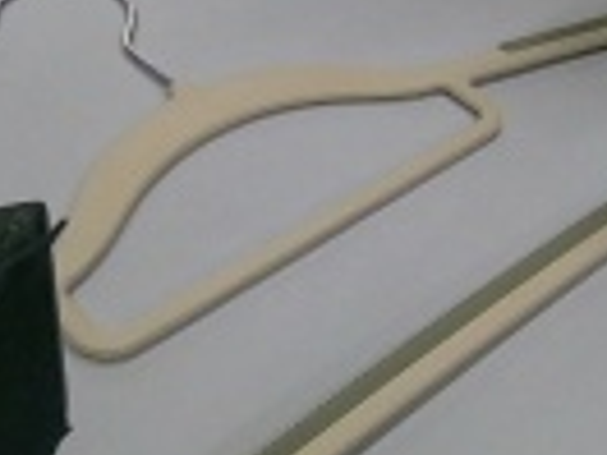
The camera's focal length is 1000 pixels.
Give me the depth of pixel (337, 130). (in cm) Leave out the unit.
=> 31.2
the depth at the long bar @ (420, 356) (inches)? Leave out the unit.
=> 9.9
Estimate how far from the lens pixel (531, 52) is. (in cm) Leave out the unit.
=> 34.5
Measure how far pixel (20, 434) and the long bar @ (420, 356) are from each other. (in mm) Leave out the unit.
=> 173
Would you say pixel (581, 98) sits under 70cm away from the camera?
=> yep
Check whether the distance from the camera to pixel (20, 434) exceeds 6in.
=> nope
